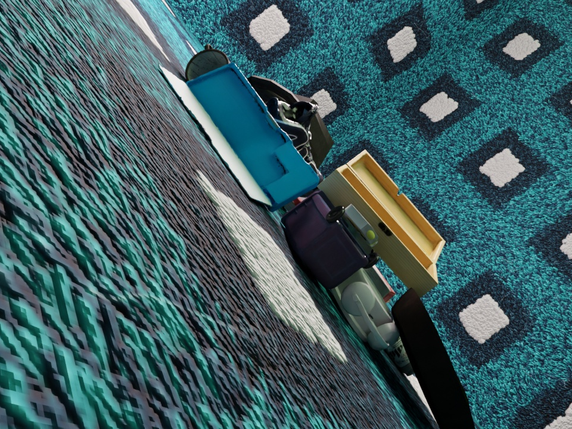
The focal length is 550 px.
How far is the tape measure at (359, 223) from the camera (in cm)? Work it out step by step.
Endpoints: (346, 206), (377, 243)
True size ≈ 7.2 cm
Size in pixels = √((377 − 346)² + (243 − 206)²) = 48 px
Depth = focal length × true size ÷ size in pixels = 550 × 7.2 ÷ 48 = 82.5 cm
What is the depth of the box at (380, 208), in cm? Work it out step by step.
Endpoints: (337, 168), (438, 283)
True size ≈ 27.7 cm
Size in pixels = √((438 − 337)² + (283 − 168)²) = 153 px
Depth = focal length × true size ÷ size in pixels = 550 × 27.7 ÷ 153 = 99.6 cm
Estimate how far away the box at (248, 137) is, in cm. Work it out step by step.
Endpoints: (167, 69), (272, 210)
True size ≈ 26.1 cm
Size in pixels = √((272 − 167)² + (210 − 69)²) = 176 px
Depth = focal length × true size ÷ size in pixels = 550 × 26.1 ÷ 176 = 81.6 cm
